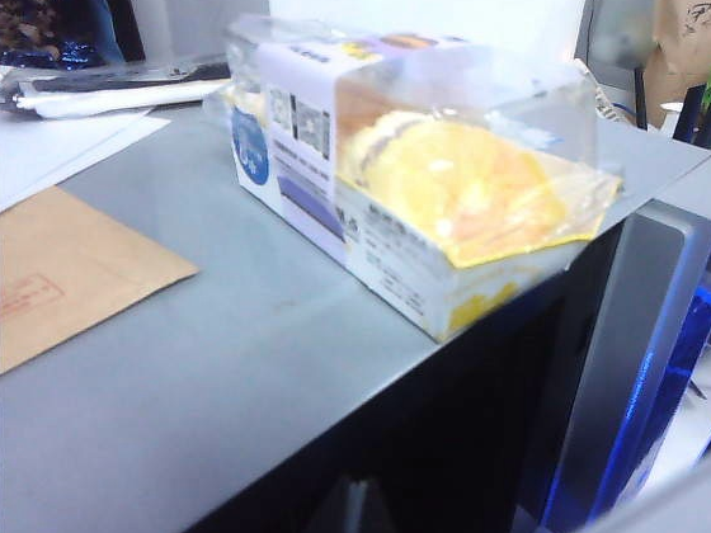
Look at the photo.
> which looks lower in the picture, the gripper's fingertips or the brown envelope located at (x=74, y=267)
The gripper's fingertips.
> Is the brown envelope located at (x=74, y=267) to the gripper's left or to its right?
Left.
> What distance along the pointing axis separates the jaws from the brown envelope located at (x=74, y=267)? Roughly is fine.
0.09m.
